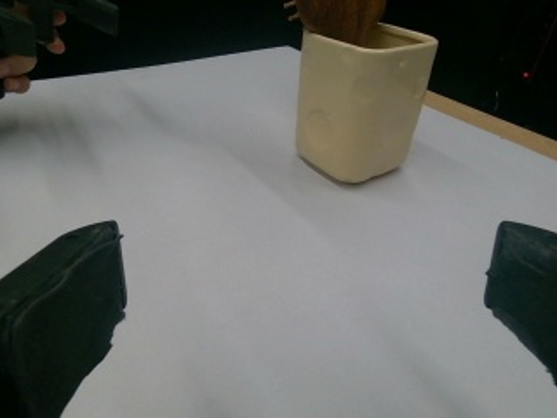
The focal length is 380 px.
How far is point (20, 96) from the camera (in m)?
0.444
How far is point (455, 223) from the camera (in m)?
0.282
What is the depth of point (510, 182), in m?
0.333
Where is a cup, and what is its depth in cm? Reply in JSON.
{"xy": [361, 105], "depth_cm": 26.9}
